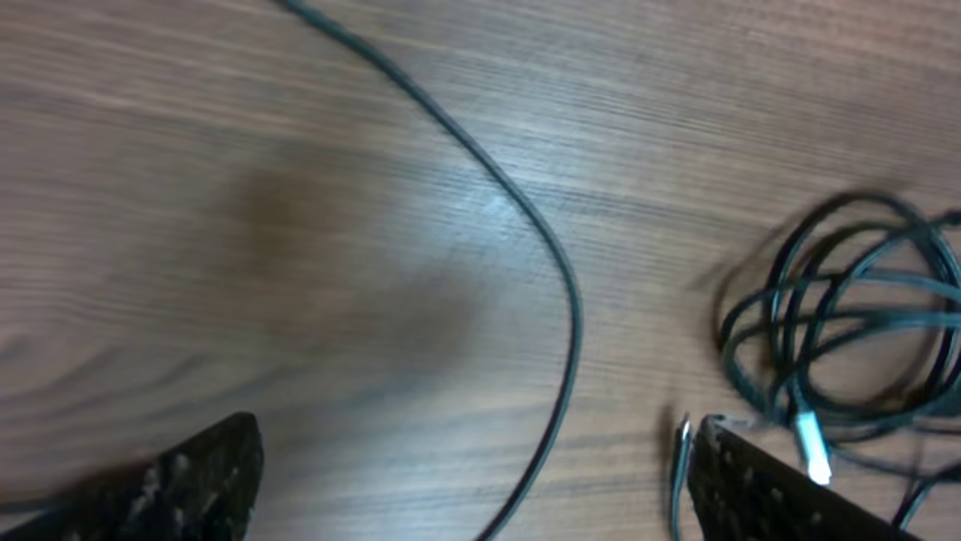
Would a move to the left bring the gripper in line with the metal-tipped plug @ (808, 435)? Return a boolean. false
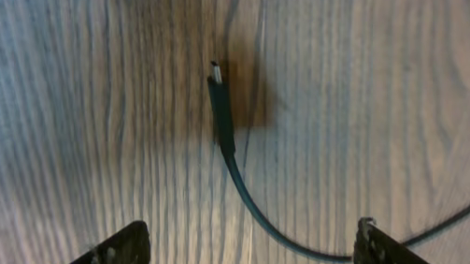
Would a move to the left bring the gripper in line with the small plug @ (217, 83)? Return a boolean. true
